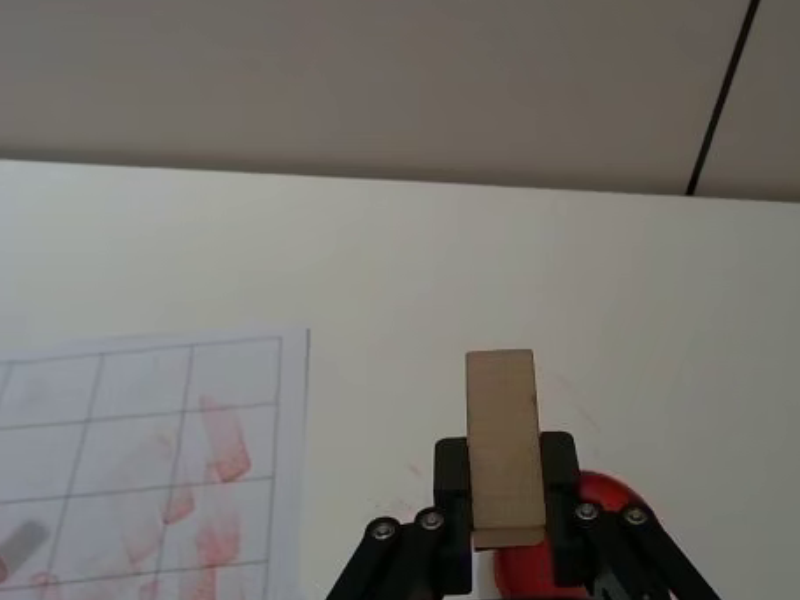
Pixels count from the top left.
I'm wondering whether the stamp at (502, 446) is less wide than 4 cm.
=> yes
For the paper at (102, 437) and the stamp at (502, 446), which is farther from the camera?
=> the paper
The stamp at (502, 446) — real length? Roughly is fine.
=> approx. 5 cm
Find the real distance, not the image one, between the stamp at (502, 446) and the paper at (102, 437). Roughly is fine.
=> approx. 21 cm
